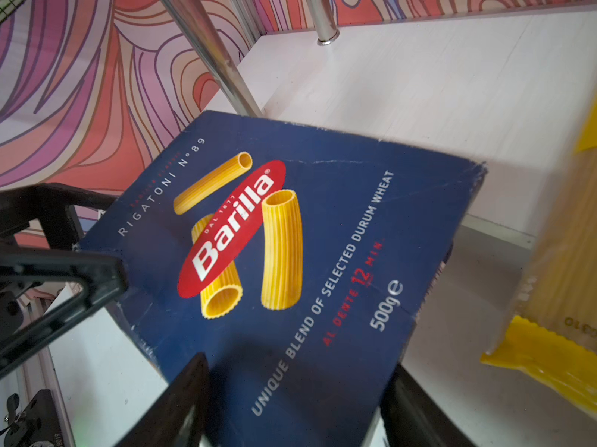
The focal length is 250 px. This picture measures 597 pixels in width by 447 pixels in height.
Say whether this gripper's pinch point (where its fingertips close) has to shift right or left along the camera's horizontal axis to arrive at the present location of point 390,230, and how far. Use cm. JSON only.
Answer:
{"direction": "right", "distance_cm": 4.2}

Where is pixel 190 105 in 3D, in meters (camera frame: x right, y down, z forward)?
(-0.253, -0.258, 0.573)

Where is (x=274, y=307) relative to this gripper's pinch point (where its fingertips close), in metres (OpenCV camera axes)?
(-0.005, -0.018, 0.007)

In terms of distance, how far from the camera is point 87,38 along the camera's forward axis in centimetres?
40.9

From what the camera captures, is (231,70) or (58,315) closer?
(58,315)

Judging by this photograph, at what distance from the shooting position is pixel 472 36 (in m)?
0.25

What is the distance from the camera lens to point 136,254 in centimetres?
14.7

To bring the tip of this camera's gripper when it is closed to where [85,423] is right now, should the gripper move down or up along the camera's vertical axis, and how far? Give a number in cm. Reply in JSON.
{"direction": "down", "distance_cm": 17.7}

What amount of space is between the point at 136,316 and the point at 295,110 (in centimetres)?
26.0

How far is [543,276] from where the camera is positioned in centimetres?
13.1

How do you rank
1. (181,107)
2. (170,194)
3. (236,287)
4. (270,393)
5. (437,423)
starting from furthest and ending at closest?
(181,107) > (170,194) > (236,287) > (270,393) > (437,423)

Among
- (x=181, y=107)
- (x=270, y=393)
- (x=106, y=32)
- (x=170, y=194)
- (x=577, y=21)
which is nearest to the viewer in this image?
(x=270, y=393)

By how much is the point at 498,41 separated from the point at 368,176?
22.7 centimetres

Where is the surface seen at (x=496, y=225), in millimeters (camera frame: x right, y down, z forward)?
(128, 1, 169)

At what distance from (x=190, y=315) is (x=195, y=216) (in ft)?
0.18

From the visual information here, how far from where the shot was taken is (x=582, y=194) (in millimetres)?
141

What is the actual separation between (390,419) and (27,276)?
137 millimetres

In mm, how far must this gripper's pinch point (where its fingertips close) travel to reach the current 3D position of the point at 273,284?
29

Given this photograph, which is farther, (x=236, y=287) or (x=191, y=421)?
(x=236, y=287)

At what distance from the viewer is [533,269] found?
13.6cm

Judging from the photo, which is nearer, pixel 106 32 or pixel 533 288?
pixel 533 288

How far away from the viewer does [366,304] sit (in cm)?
9.1

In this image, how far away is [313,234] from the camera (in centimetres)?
11.3

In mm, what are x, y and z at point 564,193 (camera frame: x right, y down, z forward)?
(150, -16, 149)

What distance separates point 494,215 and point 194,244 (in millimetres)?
189

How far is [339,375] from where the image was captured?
0.272 feet

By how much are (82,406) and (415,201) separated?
44.1 cm
